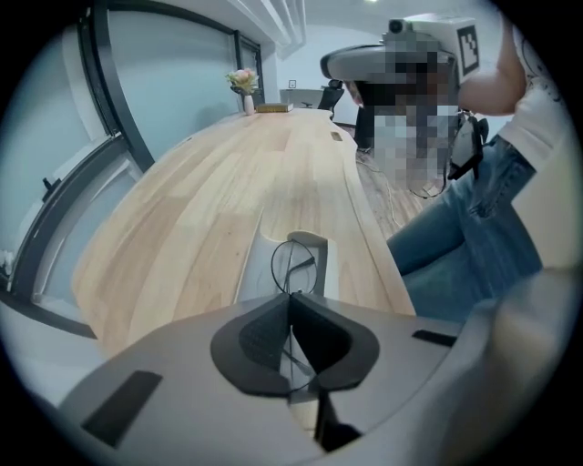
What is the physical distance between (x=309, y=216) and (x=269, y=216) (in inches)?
2.34

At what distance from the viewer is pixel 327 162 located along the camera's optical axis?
29.8 centimetres

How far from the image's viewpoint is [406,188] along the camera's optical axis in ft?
4.648

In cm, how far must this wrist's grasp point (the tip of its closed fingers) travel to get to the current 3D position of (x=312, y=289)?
3.8

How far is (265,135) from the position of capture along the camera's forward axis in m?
0.422

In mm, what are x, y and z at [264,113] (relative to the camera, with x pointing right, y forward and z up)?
(-163, 710, 743)

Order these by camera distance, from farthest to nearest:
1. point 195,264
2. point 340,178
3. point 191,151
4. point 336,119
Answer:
point 336,119, point 191,151, point 340,178, point 195,264

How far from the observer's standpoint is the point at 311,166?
28.6 cm

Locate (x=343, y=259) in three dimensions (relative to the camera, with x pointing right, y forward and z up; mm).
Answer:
(66, 160, -37)

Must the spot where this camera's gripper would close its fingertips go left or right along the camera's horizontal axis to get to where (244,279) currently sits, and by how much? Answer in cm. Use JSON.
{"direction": "left", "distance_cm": 6.0}

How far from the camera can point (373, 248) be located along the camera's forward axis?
16.8cm

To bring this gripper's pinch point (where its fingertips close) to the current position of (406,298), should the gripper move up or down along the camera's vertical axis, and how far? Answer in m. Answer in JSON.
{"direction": "down", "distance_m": 0.031}

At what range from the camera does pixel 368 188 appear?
4.599ft

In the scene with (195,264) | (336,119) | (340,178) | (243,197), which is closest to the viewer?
(195,264)

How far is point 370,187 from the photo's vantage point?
1.411m

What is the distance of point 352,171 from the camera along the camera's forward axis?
278 mm

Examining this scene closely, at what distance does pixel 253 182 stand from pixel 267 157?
105mm

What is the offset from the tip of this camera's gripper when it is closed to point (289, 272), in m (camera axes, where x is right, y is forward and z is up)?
(-0.009, 0.042, 0.004)

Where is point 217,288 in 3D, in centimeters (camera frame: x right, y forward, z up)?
(-8.3, 13.9, -6.7)

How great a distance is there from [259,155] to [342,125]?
157.48 inches

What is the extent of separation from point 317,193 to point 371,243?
0.120m

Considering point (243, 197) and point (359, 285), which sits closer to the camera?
point (359, 285)

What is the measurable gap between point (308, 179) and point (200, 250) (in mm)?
219

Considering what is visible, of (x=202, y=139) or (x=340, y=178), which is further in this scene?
(x=202, y=139)

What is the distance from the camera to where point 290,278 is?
148 mm

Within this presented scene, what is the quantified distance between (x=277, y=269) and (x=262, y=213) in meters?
0.091
